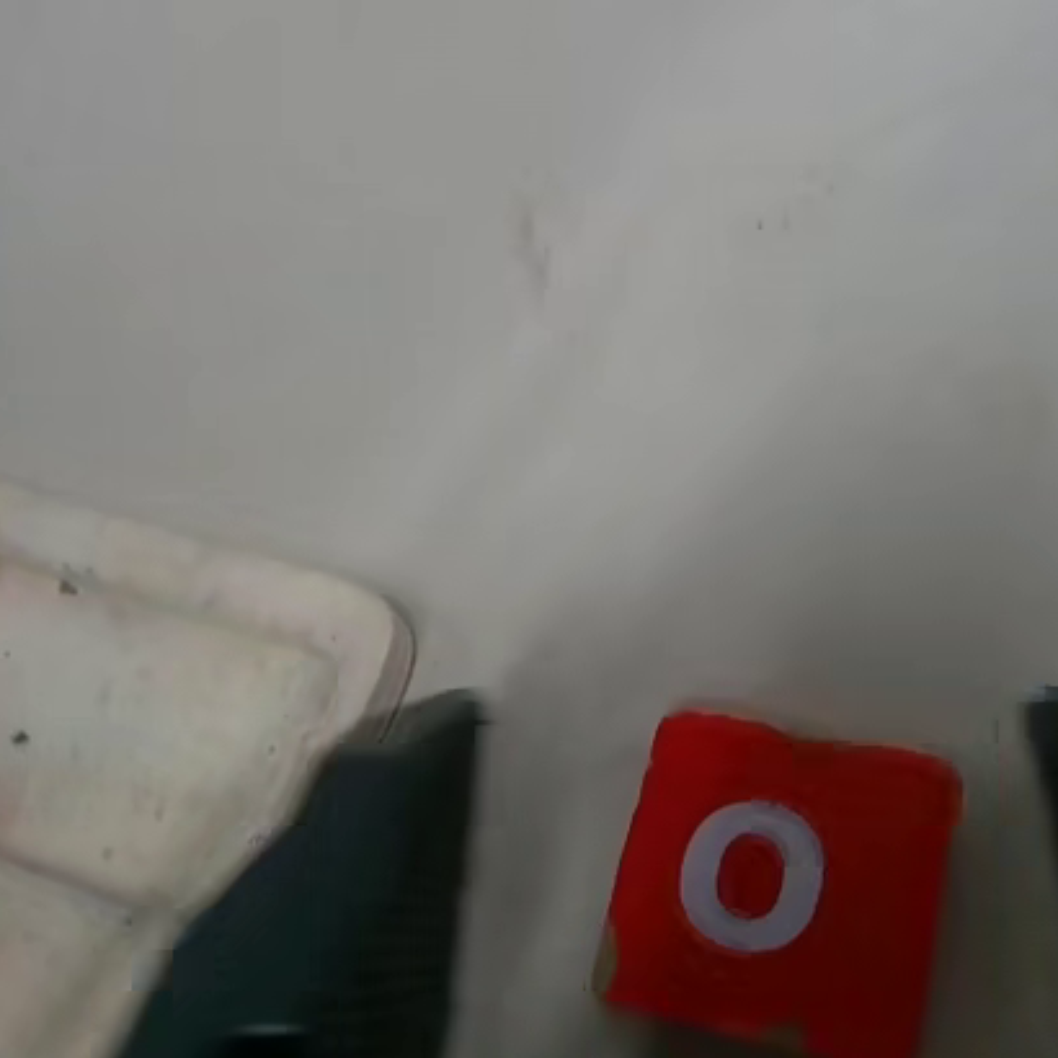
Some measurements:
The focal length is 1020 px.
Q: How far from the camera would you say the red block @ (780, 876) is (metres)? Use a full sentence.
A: Looking through the camera, the red block @ (780, 876) is about 0.095 metres away.
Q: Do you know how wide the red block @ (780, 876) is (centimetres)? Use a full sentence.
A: To fit around the red block @ (780, 876), the fingers should spread 2.9 centimetres.
